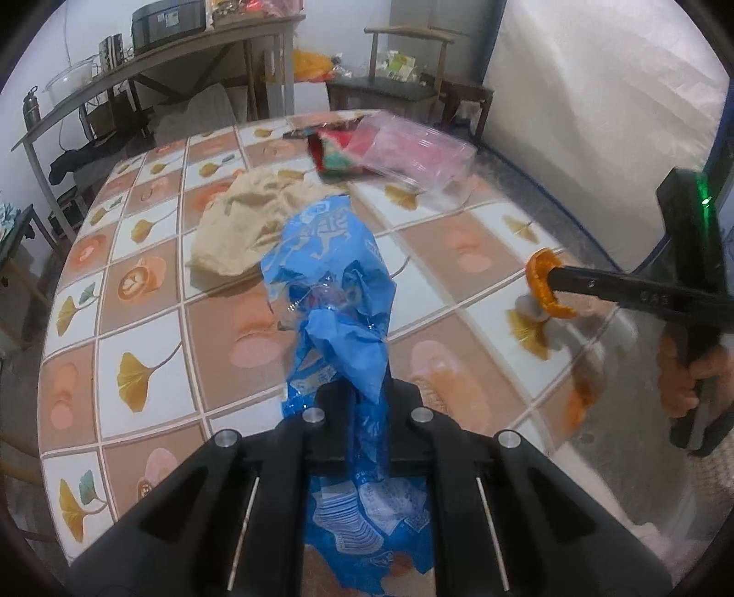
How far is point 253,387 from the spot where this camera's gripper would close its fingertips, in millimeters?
86

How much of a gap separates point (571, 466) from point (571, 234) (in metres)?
1.351

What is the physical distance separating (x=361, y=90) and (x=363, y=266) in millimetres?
1151

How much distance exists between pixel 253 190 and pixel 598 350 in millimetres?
363

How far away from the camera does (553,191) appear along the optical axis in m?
1.243

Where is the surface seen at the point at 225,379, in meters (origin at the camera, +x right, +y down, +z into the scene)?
(-0.095, 0.058, 0.166)

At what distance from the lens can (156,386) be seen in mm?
153

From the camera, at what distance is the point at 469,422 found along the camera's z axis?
0.524 feet

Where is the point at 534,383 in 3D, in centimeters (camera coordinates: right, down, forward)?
(12.3, 6.7, 17.7)

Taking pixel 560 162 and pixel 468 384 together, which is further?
pixel 560 162

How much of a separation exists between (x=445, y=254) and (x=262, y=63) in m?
2.026

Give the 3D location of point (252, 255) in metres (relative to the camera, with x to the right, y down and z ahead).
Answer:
(-0.094, -0.030, 0.215)

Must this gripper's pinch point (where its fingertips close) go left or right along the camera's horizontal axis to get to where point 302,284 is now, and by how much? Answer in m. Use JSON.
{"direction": "left", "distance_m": 0.024}

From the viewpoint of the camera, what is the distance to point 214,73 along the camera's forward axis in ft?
3.668

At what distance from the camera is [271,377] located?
0.560ft

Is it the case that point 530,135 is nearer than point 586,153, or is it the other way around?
point 586,153

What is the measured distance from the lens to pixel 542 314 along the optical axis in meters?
0.215

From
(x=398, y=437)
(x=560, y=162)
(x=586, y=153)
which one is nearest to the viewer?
(x=398, y=437)

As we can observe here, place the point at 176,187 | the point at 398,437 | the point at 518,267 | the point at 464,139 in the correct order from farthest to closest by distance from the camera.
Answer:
the point at 464,139, the point at 176,187, the point at 518,267, the point at 398,437

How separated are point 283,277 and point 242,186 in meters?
0.195

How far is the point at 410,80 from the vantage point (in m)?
1.384

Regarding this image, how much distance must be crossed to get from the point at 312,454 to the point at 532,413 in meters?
0.170

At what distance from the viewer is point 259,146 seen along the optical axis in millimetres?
380

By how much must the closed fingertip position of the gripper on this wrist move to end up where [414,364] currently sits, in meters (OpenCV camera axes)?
(0.031, 0.013, 0.053)

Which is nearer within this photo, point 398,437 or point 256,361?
point 398,437

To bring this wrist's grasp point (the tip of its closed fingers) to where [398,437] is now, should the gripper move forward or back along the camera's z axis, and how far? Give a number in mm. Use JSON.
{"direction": "back", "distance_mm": 59}

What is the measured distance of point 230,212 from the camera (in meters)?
0.235
